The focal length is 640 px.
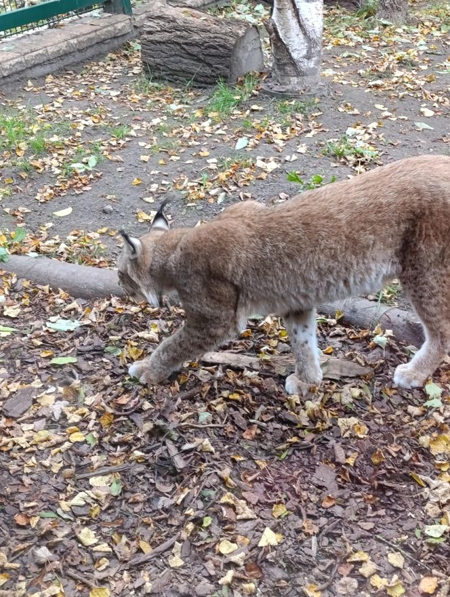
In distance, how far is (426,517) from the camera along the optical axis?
3408mm

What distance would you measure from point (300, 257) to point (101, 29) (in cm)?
802

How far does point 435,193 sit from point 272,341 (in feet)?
5.80

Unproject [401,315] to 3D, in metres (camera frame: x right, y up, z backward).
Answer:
(1.29, -0.12, -4.71)

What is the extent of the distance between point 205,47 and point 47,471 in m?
6.51

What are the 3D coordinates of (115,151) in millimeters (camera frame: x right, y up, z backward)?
(-1262, 1696, -7426)

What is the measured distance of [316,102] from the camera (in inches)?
313

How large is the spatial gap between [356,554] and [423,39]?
9.52 metres

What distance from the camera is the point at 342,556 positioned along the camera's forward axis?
10.5 feet

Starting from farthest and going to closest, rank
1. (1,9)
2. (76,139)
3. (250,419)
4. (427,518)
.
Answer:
(1,9) → (76,139) → (250,419) → (427,518)

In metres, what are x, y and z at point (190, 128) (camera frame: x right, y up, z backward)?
(-0.41, 2.05, -7.75)

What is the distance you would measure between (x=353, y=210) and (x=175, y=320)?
1.86 metres

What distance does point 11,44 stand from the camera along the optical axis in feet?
31.4

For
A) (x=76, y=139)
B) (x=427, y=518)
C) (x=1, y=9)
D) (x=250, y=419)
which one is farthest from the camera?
(x=1, y=9)

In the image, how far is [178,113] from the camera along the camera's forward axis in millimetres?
8172

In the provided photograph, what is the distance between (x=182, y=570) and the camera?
10.3 ft

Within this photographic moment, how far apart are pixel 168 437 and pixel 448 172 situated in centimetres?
229

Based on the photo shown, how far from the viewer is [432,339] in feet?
13.7

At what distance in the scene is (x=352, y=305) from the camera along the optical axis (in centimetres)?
493

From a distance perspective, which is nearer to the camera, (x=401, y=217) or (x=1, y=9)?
(x=401, y=217)

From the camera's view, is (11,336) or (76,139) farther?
(76,139)

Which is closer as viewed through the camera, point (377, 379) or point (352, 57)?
point (377, 379)

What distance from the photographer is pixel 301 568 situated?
10.3 feet
